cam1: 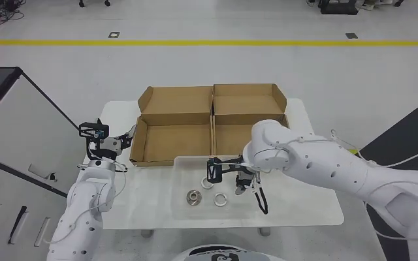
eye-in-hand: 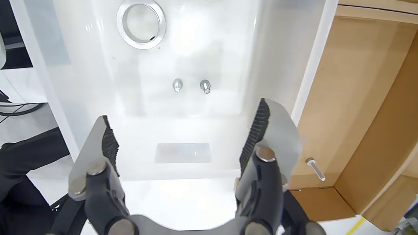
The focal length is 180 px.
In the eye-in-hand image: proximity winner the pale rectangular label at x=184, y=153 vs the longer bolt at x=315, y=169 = pale rectangular label
